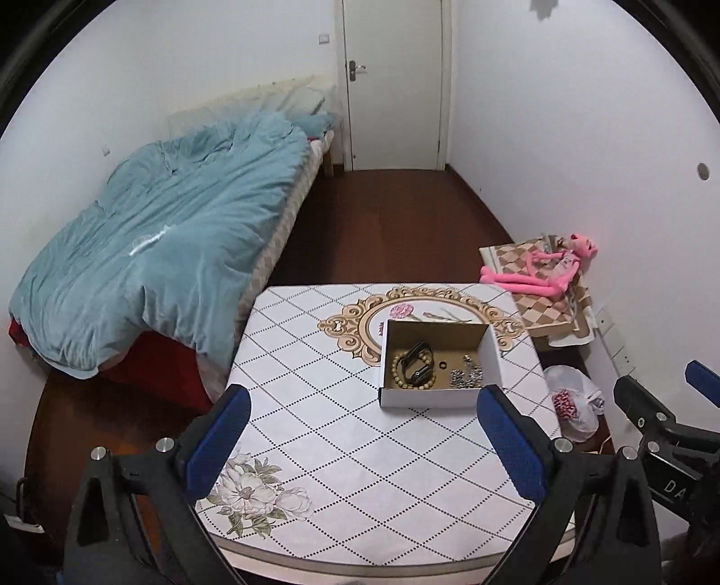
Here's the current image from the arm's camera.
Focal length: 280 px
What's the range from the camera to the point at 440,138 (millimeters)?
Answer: 2058
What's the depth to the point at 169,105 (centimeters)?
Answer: 153.5
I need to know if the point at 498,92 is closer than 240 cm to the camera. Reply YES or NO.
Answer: YES.
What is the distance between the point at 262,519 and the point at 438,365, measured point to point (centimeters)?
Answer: 37.4
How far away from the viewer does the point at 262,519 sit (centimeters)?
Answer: 28.3
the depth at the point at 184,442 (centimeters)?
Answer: 6.7
